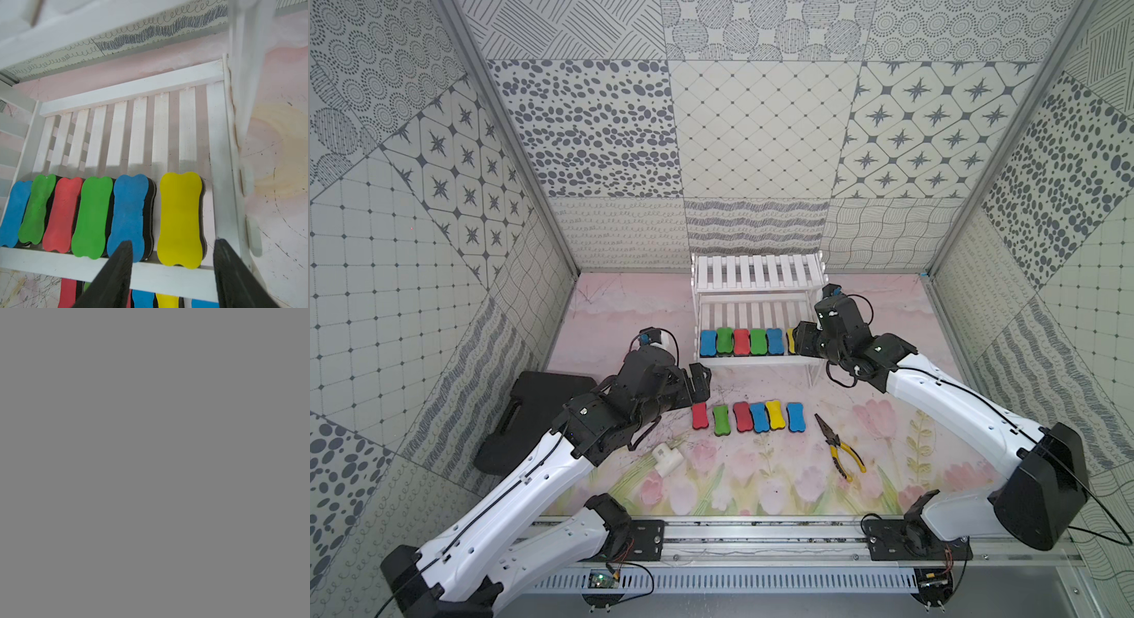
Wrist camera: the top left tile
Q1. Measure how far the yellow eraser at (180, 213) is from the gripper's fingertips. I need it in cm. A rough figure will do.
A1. 5

